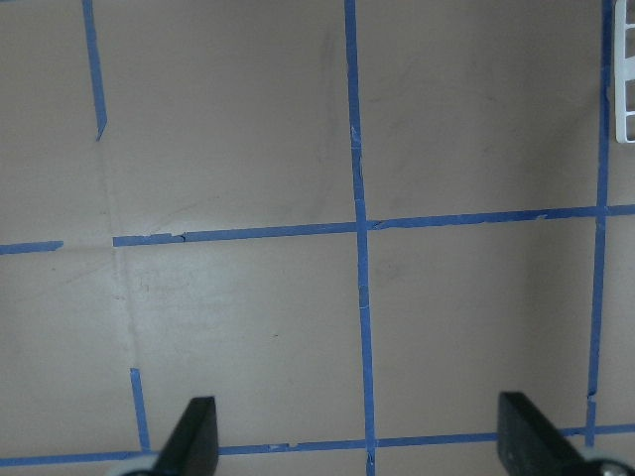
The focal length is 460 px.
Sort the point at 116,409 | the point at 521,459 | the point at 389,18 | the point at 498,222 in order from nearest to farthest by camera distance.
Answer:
the point at 521,459 < the point at 389,18 < the point at 498,222 < the point at 116,409

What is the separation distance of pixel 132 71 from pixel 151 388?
323 mm

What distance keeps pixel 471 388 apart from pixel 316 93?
0.344m

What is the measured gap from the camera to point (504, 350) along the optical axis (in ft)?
1.574

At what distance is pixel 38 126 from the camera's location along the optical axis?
0.442 m

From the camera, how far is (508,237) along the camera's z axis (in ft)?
1.506

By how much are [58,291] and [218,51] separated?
292 millimetres

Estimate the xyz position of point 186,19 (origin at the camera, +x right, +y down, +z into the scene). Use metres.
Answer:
(-0.127, -0.200, 0.424)

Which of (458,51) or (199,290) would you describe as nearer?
(458,51)

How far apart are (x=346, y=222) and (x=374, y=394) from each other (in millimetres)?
188

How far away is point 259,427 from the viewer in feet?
1.628

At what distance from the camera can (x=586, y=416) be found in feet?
1.616

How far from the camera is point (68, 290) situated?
0.470m

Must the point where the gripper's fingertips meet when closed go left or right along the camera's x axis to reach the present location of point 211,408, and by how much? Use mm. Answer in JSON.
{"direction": "left", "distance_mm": 45}

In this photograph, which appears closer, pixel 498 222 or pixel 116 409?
pixel 498 222

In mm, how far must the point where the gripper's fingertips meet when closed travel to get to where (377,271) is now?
310

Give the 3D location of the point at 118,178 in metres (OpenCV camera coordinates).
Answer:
(-0.201, -0.055, 0.450)

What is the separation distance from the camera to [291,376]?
1.593ft

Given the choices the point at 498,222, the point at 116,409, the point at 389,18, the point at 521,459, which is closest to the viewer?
the point at 521,459

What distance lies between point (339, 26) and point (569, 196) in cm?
27.7

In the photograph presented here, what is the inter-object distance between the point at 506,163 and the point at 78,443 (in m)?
0.540

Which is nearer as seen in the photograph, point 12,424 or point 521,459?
point 521,459

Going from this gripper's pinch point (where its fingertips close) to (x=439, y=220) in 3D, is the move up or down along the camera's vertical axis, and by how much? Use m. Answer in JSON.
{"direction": "up", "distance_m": 0.074}

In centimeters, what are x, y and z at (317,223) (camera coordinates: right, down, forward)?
(-0.6, -1.1, 45.7)

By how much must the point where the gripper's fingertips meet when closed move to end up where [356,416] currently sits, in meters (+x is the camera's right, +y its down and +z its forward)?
(0.025, 0.136, 0.334)

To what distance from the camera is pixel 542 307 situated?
0.472 metres

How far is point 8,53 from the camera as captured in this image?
43.0cm
